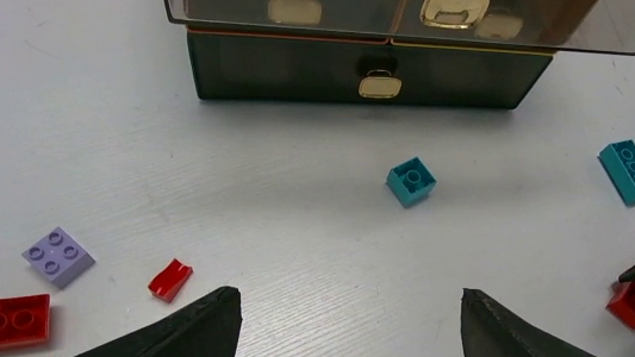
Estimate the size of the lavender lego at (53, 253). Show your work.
Real size ≈ 3.7 cm
Opposite edges: (40, 239), (77, 277)
Size in pixels = √((77 - 40)² + (277 - 239)²) = 53 px
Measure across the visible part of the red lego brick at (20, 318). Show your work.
Real size ≈ 3.4 cm
Opposite edges: (18, 298), (23, 345)
Size in pixels = √((23 - 18)² + (345 - 298)²) = 47 px
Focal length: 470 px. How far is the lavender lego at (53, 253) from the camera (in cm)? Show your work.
Depth = focal length × real size / size in pixels = 470 × 3.7 / 53 = 32.8 cm
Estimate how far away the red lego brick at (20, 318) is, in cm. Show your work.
Depth = focal length × real size / size in pixels = 470 × 3.4 / 47 = 34.0 cm
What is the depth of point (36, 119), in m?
0.399
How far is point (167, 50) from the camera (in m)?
0.454
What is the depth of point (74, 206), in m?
0.376
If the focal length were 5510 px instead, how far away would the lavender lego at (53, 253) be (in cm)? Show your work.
Depth = focal length × real size / size in pixels = 5510 × 3.7 / 53 = 384.7 cm
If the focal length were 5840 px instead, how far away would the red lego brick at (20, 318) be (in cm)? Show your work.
Depth = focal length × real size / size in pixels = 5840 × 3.4 / 47 = 422.5 cm
